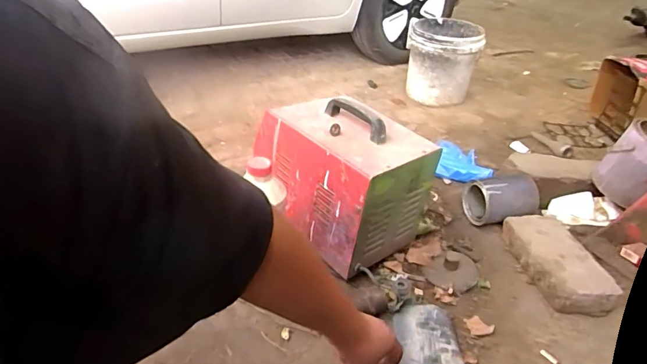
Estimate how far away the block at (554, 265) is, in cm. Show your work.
Endpoints: (509, 216), (603, 315)
Actual span ≈ 27.3 cm
Span in pixels = √((603 - 509)² + (315 - 216)²) = 137 px
Focal length ≈ 440 px
Depth = focal length · actual span / span in pixels = 440 · 27.3 / 137 = 87.7 cm
